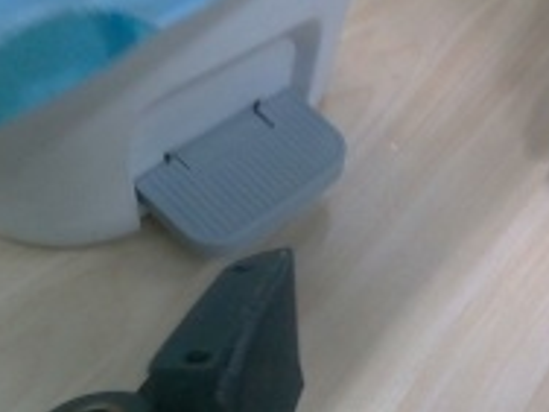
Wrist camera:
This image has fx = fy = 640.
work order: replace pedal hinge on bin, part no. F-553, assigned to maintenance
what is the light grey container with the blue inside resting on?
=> a pale wood-look surface
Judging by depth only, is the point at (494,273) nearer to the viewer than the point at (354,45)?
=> yes
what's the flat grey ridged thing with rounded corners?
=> looks like a foot pedal or step
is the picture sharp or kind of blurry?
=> kind of blurry
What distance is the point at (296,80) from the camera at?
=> 24.3cm
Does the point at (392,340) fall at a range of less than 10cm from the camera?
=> no
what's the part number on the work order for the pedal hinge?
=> the part number is F-553.
